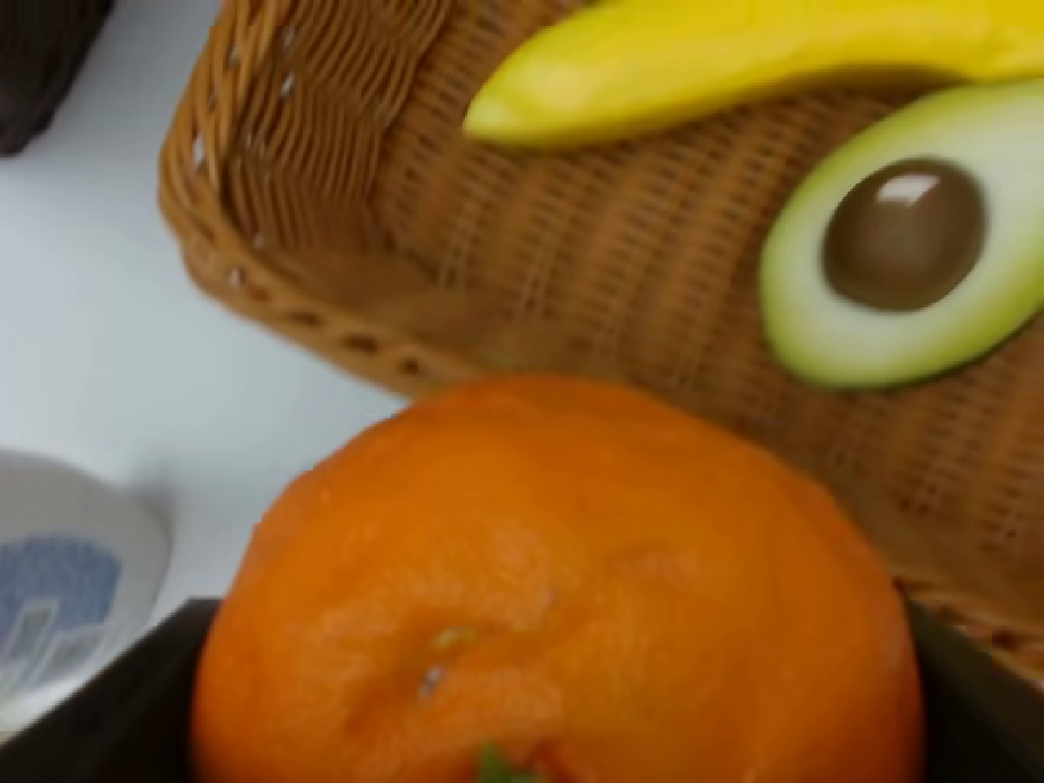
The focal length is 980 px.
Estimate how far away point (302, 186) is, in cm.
24.5
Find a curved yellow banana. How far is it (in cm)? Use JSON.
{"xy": [733, 66], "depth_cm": 25.0}
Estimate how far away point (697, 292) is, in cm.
27.7
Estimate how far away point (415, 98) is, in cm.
28.2
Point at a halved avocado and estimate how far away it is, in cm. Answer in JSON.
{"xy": [907, 268], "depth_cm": 23.4}
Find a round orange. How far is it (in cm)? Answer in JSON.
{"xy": [557, 588], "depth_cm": 8.1}
